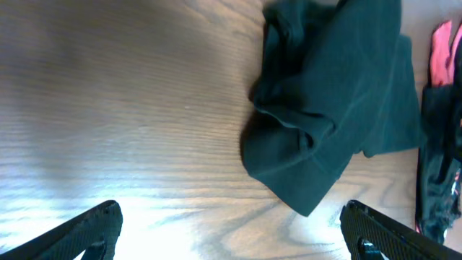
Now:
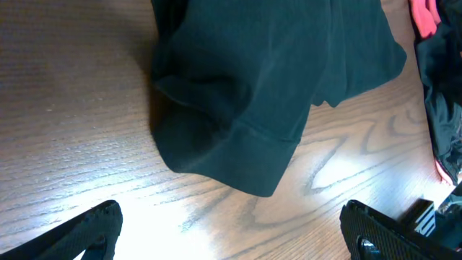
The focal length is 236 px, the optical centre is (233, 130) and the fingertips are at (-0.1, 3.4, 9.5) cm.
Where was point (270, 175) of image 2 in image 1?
[313, 197]
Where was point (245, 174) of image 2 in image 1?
[296, 191]
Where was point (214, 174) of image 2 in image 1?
[272, 185]
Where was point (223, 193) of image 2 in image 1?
[272, 203]
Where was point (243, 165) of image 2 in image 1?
[297, 183]
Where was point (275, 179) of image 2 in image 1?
[315, 202]
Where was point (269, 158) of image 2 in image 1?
[317, 183]
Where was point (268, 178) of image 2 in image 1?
[311, 198]
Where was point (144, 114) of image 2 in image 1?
[238, 126]
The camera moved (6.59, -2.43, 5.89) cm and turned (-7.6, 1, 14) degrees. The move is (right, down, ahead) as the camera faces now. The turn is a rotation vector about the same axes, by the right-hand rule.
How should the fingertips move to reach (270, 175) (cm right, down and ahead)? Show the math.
In image 1: (313, 197)
Lens distortion: small
Corrected for the turn = (313, 197) rotated by (7.6, -1, -14) degrees = (316, 144)
Parallax in x = 316 - 270 = 46 px
Pixels from centre = 316 - 233 = 83 px
Depth = (focal length · move right - pixels from centre · move ahead) / parallax = (236 · 6.59 - 83 · 5.89) / 46 = (1555.24 - 488.87) / 46 = 1066.37 / 46 = 23.2 cm
Right of the camera = (x - centre x) · depth / focal length = (270 - 233) · 23.2 / 236 = 3.6 cm
Down from the camera = (y - centre y) · depth / focal length = (175 - 130) · 23.2 / 236 = 4.4 cm
From the fingertips = (right, down, depth) - fingertips = (3.6, 4.4, 23.2) - (-0.1, 3.4, 9.5) = (3.7, 1.0, 13.7) cm
Would the fingertips close on that exact spot? no
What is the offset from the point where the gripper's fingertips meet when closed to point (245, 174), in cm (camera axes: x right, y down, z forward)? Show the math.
In image 1: (296, 191)
Lens distortion: small
Corrected for the turn = (296, 191) rotated by (7.6, -1, -14) degrees = (299, 143)
Parallax in x = 299 - 245 = 54 px
Pixels from centre = 299 - 233 = 66 px
Depth = (focal length · move right - pixels from centre · move ahead) / parallax = (236 · 6.59 - 66 · 5.89) / 54 = (1555.24 - 388.74) / 54 = 1166.5 / 54 = 21.6 cm
Right of the camera = (x - centre x) · depth / focal length = (245 - 233) · 21.6 / 236 = 1.1 cm
Down from the camera = (y - centre y) · depth / focal length = (174 - 130) · 21.6 / 236 = 4.0 cm
From the fingertips = (right, down, depth) - fingertips = (1.1, 4.0, 21.6) - (-0.1, 3.4, 9.5) = (1.2, 0.6, 12.1) cm
Would the fingertips close on that exact spot? no
